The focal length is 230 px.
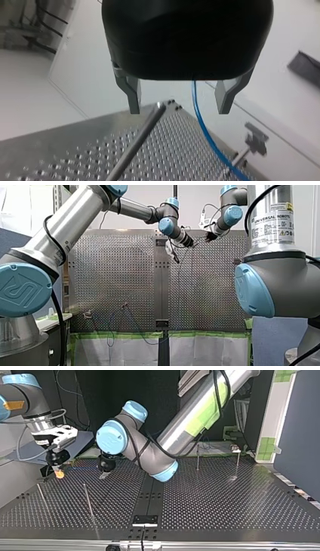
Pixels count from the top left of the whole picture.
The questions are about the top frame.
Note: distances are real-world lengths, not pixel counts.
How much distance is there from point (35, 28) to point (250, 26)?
2.070m

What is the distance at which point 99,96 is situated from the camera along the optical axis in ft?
4.814

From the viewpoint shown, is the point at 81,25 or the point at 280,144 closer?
the point at 280,144

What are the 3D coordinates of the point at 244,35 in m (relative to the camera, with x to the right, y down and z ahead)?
(0.028, -0.021, 0.078)

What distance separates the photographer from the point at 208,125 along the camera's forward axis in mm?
1160

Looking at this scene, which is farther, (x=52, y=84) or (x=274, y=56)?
(x=52, y=84)

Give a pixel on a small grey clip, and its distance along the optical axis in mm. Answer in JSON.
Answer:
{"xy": [255, 139], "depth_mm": 464}

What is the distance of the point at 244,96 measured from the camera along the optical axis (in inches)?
50.87

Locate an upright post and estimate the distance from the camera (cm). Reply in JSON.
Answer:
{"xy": [137, 140], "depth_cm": 24.0}

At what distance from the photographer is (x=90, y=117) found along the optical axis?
1516 mm

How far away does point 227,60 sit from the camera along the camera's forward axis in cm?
8.6

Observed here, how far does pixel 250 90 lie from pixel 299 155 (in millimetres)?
422

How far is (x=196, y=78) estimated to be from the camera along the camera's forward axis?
0.311 feet

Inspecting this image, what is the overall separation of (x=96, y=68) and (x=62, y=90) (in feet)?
1.104

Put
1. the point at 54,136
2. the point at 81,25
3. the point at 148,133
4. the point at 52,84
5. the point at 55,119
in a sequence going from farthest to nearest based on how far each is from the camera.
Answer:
the point at 52,84 > the point at 81,25 > the point at 55,119 > the point at 54,136 > the point at 148,133

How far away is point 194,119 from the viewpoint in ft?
2.304

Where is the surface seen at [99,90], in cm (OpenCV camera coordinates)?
(-39.9, -4.8, 146.0)

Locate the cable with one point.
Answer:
(205, 136)

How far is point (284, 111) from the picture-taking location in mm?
1224

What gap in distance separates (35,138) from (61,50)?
1.410 metres
